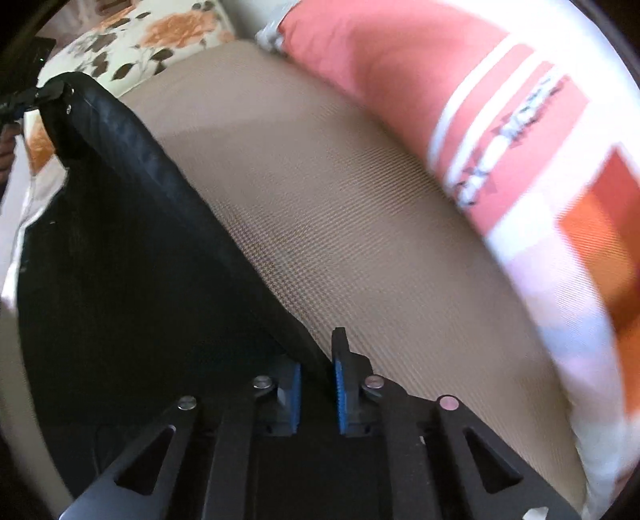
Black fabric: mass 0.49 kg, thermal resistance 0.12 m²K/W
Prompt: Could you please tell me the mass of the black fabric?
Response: 0.49 kg

Prompt: Please identify which of point (265, 197) and point (393, 417) is nearest the camera.
Response: Point (393, 417)

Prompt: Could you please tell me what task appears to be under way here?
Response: The gripper seems to be handling a piece of black fabric beside some cushions or bedding.

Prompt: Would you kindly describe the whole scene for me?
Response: A black two-jaw gripper is at the bottom of the view, next to a large piece of black fabric on the left. Behind it is a beige textured cushion-like item, with a pink, white and orange patterned fabric item on the right. A floral fabric with orange flowers and dark leaves is at the upper left.

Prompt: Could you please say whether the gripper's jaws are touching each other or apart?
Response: Slightly apart

